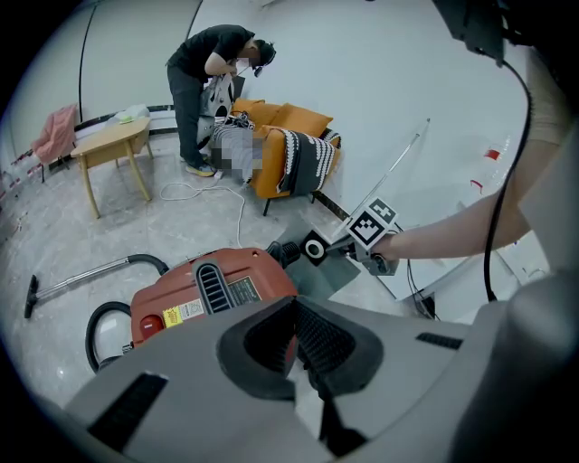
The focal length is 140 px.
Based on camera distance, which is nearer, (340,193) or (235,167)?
(235,167)

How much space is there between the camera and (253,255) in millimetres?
228

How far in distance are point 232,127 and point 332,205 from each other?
1.191 meters

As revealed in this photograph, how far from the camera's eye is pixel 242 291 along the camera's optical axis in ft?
0.589

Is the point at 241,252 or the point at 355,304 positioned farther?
the point at 355,304

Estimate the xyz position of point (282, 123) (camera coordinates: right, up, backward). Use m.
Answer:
(-0.078, 0.930, -1.001)

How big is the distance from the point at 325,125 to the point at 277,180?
2.077 ft

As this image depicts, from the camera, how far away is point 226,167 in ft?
3.916

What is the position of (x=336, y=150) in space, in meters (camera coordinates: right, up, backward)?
(0.338, 0.615, -0.930)

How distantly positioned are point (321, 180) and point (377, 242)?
84.7cm

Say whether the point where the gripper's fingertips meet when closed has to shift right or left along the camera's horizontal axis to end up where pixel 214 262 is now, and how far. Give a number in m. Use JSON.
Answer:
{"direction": "left", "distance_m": 0.106}

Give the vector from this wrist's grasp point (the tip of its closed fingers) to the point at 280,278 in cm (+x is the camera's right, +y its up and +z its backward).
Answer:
(-2.7, -2.1, -9.9)

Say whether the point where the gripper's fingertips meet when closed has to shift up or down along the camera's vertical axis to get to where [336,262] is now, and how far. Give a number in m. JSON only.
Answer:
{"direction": "down", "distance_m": 0.037}

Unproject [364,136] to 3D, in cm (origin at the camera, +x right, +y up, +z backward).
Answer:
(57.5, 75.8, -88.7)

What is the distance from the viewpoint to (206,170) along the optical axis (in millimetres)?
1039

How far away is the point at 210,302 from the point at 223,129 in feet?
4.369

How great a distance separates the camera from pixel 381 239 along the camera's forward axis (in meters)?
0.242

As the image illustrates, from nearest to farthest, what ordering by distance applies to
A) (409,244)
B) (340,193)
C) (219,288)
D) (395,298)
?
(219,288), (409,244), (395,298), (340,193)

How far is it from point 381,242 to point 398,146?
1.006m

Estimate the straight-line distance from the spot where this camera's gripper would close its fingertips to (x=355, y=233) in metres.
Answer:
0.199

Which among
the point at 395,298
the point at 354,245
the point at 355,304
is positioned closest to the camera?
the point at 354,245

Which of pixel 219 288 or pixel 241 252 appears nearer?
pixel 219 288

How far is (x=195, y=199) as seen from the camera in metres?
0.839

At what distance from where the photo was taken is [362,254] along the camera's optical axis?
26.7cm

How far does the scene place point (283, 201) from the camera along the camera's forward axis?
117.9cm

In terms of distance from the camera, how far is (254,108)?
3.758 feet

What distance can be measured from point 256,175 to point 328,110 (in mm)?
966
